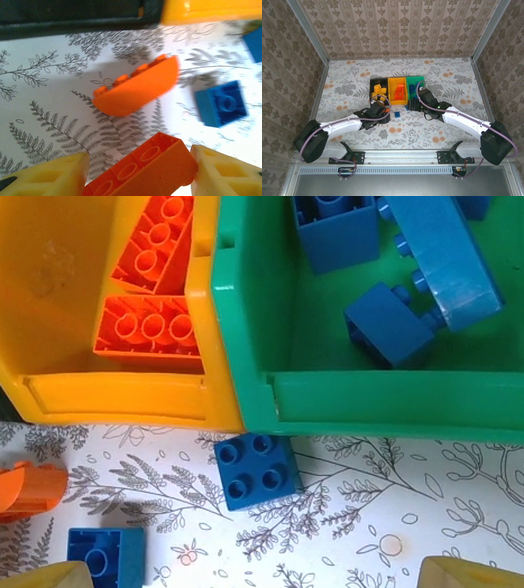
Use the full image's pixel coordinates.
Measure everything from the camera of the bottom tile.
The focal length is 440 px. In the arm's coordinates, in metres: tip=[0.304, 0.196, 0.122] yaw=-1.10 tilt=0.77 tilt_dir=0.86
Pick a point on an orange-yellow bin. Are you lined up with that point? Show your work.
Orange-yellow bin: pixel (55, 290)
Going straight down, the gripper lands at: (338, 551)
Error right in the picture ~ -0.131 m
Error up in the picture ~ 0.133 m
Picture right, in the arm's axes = (cos(yaw), sin(yaw)) = (cos(-1.10), sin(-1.10)) = (0.454, -0.891)
Picture up, in the arm's axes = (-sin(yaw), cos(yaw)) = (0.891, 0.454)
Move = error right * picture right + error up * picture up = -0.131 * (0.454, -0.891) + 0.133 * (0.891, 0.454) = (0.059, 0.177) m
Goal = tip + move = (0.304, 0.196) + (0.059, 0.177) = (0.363, 0.373) m
Length of the move = sqrt(0.059**2 + 0.177**2) = 0.187 m
Lined up (within 0.02 m)? 0.187 >= 0.02, so no
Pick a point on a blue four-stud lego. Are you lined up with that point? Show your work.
Blue four-stud lego: pixel (257, 472)
Going straight down, the gripper lands at: (338, 551)
Error right in the picture ~ -0.030 m
Error up in the picture ~ 0.034 m
Picture right, in the arm's axes = (cos(yaw), sin(yaw)) = (cos(-1.10), sin(-1.10)) = (0.454, -0.891)
Picture up, in the arm's axes = (-sin(yaw), cos(yaw)) = (0.891, 0.454)
Move = error right * picture right + error up * picture up = -0.030 * (0.454, -0.891) + 0.034 * (0.891, 0.454) = (0.017, 0.042) m
Goal = tip + move = (0.304, 0.196) + (0.017, 0.042) = (0.321, 0.238) m
Length of the move = sqrt(0.017**2 + 0.042**2) = 0.045 m
Lined up (within 0.02 m)? 0.045 >= 0.02, so no
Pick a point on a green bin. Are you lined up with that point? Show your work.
Green bin: pixel (393, 384)
Going straight down, the gripper lands at: (338, 551)
Error right in the picture ~ 0.030 m
Error up in the picture ~ 0.059 m
Picture right, in the arm's axes = (cos(yaw), sin(yaw)) = (cos(-1.10), sin(-1.10)) = (0.454, -0.891)
Picture up, in the arm's axes = (-sin(yaw), cos(yaw)) = (0.891, 0.454)
Move = error right * picture right + error up * picture up = 0.030 * (0.454, -0.891) + 0.059 * (0.891, 0.454) = (0.066, 0.000) m
Goal = tip + move = (0.304, 0.196) + (0.066, 0.000) = (0.370, 0.196) m
Length of the move = sqrt(0.066**2 + 0.000**2) = 0.066 m
Lined up (within 0.02 m)? 0.066 >= 0.02, so no
